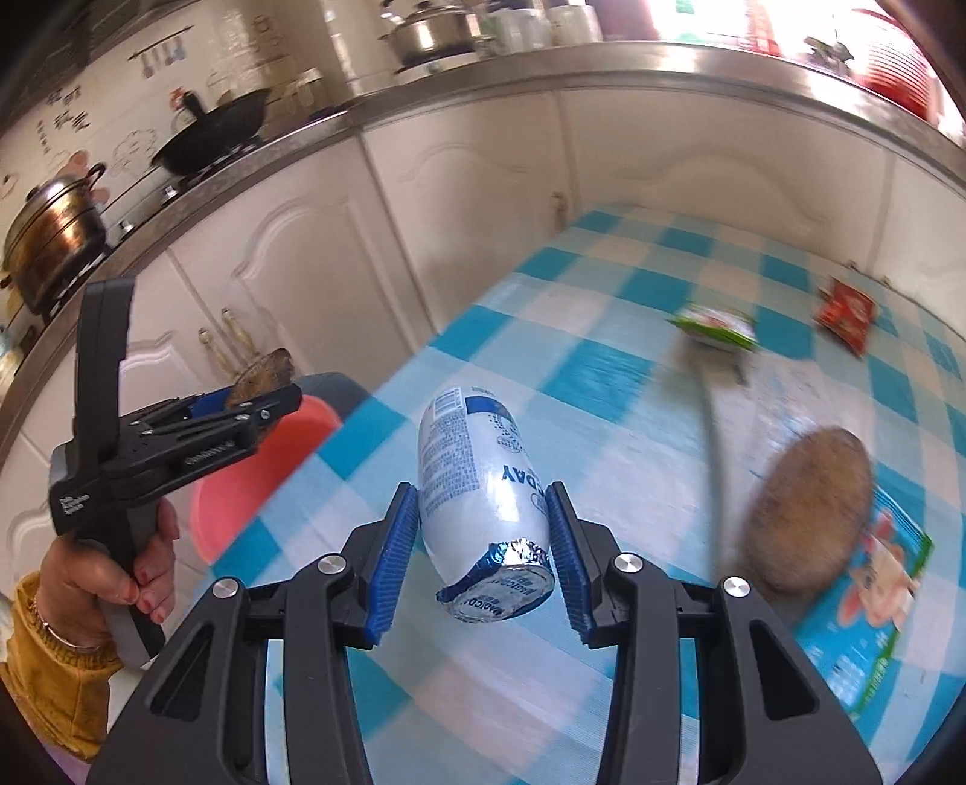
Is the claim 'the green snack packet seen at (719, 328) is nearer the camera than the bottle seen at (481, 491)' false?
yes
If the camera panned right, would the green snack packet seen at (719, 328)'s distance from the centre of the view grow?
no
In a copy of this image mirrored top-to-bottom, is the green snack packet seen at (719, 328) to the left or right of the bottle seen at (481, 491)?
right
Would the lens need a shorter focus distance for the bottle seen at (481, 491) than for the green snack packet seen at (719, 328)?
yes
